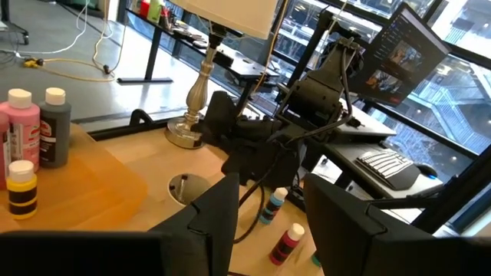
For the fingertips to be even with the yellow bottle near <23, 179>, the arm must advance 222 mm.
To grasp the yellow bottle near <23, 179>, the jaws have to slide left.
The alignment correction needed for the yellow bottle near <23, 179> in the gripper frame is 341 mm left and 121 mm down.
